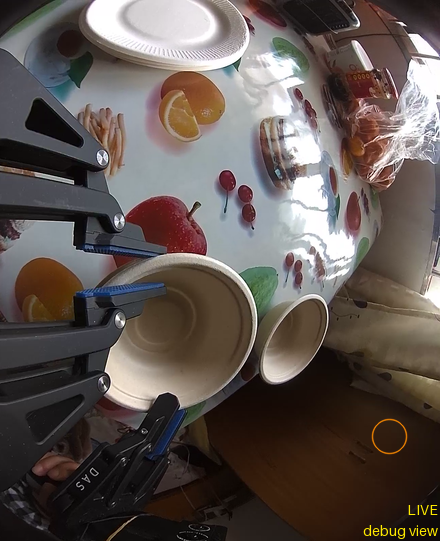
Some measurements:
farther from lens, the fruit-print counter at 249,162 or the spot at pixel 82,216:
The fruit-print counter at 249,162.
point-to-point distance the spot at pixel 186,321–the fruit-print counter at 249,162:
17.0 cm.
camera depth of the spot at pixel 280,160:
21.5 cm.
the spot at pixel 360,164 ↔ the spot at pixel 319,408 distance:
90.9 cm.
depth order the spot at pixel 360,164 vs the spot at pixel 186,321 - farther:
The spot at pixel 360,164.
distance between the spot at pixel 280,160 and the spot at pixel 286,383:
94.4 cm.
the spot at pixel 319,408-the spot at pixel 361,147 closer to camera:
The spot at pixel 361,147.
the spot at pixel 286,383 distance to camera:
82.6 cm.
